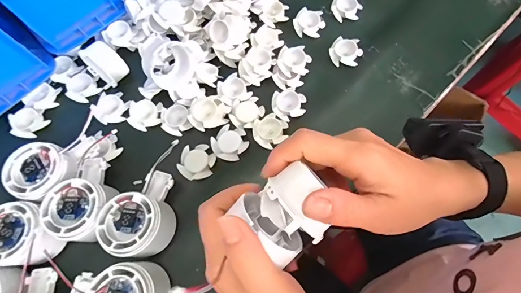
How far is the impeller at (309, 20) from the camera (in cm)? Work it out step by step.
Edge pixels: (292, 23), (325, 23)
Actual size ≈ 4.3 cm
Apparent size = 325 − 292 = 33 px
Focal length ≈ 330 px
Distance from the camera = focal length × actual size ÷ apparent size = 330 × 4.3 ÷ 33 = 43.0 cm
